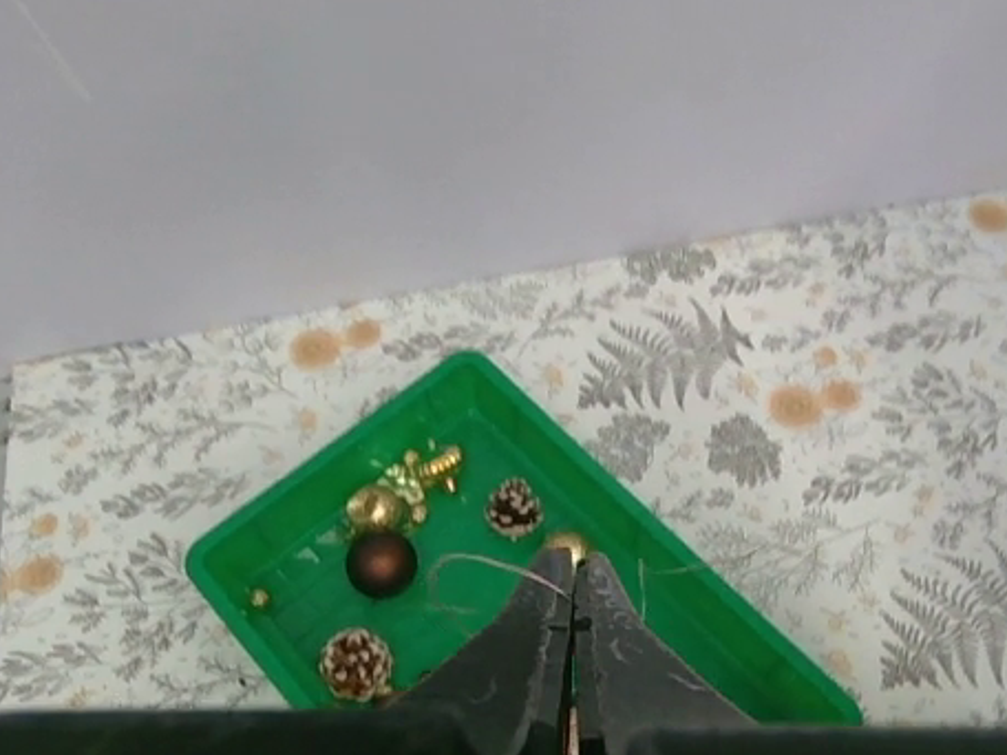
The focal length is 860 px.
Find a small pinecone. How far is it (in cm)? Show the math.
Location: (515, 511)
Opposite edges: (495, 491), (534, 530)
Size in pixels = √((534 − 495)² + (530 − 491)²) = 55 px
Physical size ≈ 3.9 cm
Distance = focal length × physical size / size in pixels = 860 × 3.9 / 55 = 61.0 cm
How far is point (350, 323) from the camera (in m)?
0.713
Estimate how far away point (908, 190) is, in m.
0.775
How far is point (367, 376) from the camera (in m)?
0.689
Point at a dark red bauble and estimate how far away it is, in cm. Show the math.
Location: (383, 564)
Opposite edges: (345, 564), (416, 564)
Size in pixels = 416 − 345 = 71 px
Physical size ≈ 4.6 cm
Distance = focal length × physical size / size in pixels = 860 × 4.6 / 71 = 55.7 cm
